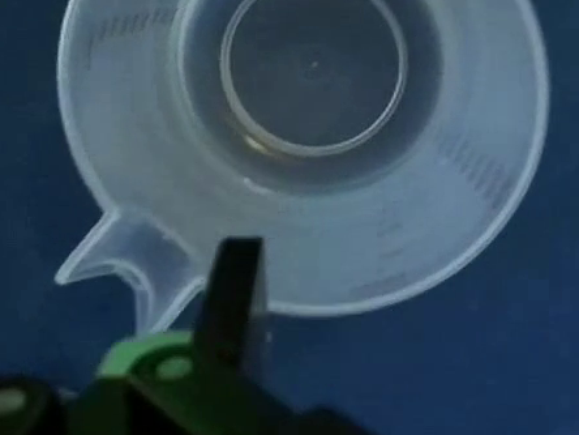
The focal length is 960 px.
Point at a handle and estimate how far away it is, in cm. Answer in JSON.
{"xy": [128, 250], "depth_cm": 28.4}
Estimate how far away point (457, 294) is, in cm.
40.7
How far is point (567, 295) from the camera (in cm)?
40.7
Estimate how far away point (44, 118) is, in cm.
38.6
